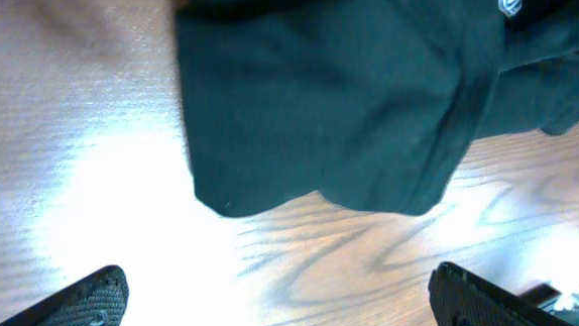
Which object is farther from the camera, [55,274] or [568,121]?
[568,121]

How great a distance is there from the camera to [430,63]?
0.202 meters

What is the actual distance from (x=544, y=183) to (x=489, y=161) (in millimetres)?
122

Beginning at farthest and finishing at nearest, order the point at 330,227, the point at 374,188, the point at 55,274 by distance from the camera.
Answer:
1. the point at 330,227
2. the point at 374,188
3. the point at 55,274

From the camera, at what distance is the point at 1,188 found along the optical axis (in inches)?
5.96

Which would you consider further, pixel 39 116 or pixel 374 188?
pixel 374 188

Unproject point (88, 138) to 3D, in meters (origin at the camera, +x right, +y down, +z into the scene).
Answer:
(-0.101, -0.012, 0.161)

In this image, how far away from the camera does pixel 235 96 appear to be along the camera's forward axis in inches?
6.71

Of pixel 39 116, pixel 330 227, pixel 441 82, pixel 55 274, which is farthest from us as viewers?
pixel 330 227

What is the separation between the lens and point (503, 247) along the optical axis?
40.0 centimetres

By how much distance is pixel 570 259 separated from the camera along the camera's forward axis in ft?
1.673

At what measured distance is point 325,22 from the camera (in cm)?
17.4

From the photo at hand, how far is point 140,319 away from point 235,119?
0.150m

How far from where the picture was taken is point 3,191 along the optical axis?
0.500 feet

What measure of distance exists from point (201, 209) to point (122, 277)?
0.360 ft

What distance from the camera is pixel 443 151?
0.229m

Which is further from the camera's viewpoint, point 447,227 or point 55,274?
point 447,227

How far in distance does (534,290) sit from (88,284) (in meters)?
0.608

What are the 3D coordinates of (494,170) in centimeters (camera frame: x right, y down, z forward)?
(20.4, 0.7, 32.9)

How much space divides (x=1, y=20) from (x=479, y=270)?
47.5cm

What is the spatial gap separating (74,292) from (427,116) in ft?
0.675

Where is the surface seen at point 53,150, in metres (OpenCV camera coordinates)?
(-0.115, -0.006, 0.156)

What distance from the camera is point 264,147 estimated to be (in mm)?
186
